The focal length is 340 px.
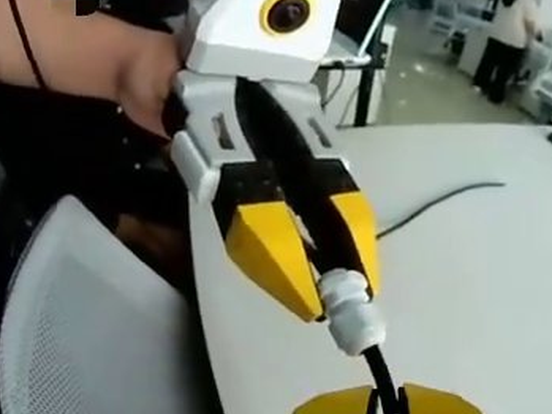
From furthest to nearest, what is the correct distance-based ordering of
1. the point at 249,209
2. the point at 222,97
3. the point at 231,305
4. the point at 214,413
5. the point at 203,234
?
1. the point at 203,234
2. the point at 231,305
3. the point at 214,413
4. the point at 222,97
5. the point at 249,209

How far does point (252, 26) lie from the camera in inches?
5.92

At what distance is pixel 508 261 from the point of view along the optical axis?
14.88 inches

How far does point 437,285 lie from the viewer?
1.180ft

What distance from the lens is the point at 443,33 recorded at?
369.9cm

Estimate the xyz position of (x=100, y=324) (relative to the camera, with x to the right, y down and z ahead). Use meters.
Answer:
(-0.176, 0.104, 0.277)

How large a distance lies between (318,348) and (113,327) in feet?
0.688

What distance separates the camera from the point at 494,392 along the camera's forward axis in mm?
247

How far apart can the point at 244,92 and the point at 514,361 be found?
0.369 meters

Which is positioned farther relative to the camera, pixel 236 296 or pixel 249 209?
pixel 236 296

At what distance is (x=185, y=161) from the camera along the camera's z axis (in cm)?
14.6

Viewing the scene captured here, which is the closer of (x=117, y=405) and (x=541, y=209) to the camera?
(x=117, y=405)

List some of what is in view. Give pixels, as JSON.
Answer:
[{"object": "small white plastic cable gland", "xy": [350, 312]}, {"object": "thin black cable", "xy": [380, 372]}]

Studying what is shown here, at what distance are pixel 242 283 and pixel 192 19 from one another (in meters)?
0.290

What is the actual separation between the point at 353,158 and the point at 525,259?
334mm

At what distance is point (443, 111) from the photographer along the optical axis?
2.519m

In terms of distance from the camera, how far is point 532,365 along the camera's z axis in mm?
259

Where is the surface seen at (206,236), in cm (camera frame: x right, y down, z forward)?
(-9.3, 3.7, 43.6)
